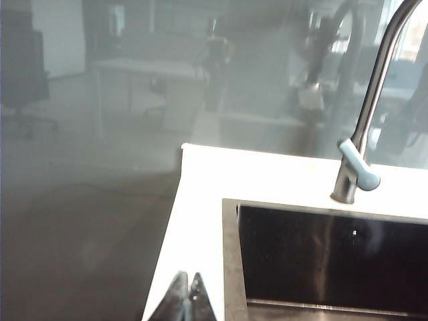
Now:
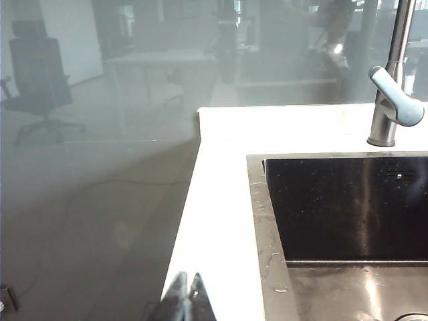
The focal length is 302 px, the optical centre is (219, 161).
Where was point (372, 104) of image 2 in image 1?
[339, 162]
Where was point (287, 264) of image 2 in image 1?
[248, 303]
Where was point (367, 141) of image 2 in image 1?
[330, 196]
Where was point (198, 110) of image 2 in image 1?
[182, 146]
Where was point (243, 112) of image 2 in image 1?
[224, 153]
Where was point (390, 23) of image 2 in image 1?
[361, 94]
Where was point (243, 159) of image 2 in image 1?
[219, 202]
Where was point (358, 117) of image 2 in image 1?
[325, 171]
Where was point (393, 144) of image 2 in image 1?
[352, 202]
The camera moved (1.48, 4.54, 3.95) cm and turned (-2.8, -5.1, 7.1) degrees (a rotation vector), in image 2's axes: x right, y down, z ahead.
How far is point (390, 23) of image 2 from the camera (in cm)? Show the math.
Same point in image 1: (361, 94)
Lens distortion: small
Corrected for the turn = (361, 94) rotated by (2.8, 5.1, -7.1) degrees = (386, 55)
Shift in y = 55 - 23 = 32 px
Pixels from centre = 55 - 161 = -106 px
Depth = (focal length * move down - pixels from centre * move ahead) / shift = (302 * 4.54 - (-106) * 3.95) / 32 = (1371.08 - (-418.7)) / 32 = 1789.78 / 32 = 55.9 cm
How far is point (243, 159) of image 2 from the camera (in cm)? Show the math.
Same point in image 1: (219, 202)
Lens distortion: small
Corrected for the turn = (219, 202) rotated by (2.8, 5.1, -7.1) degrees = (250, 185)
Shift in y = 185 - 159 = 26 px
Pixels from centre = 185 - 161 = 24 px
Depth = (focal length * move down - pixels from centre * move ahead) / shift = (302 * 4.54 - 24 * 3.95) / 26 = (1371.08 - 94.8) / 26 = 1276.28 / 26 = 49.1 cm
